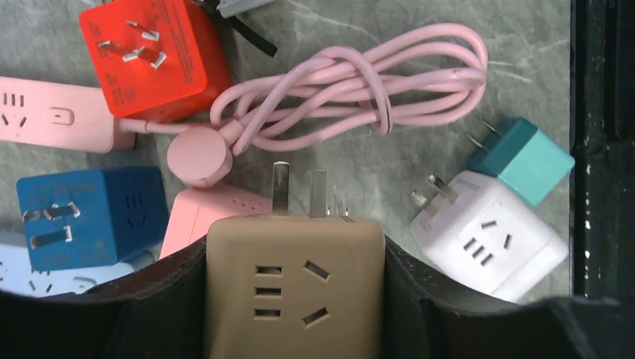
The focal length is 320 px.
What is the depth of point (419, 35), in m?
0.188
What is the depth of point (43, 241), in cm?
19.3
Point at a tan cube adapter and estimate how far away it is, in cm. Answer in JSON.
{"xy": [296, 265], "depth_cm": 9.6}
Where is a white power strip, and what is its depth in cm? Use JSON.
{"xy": [25, 282], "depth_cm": 23.9}
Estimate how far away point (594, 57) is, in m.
0.204
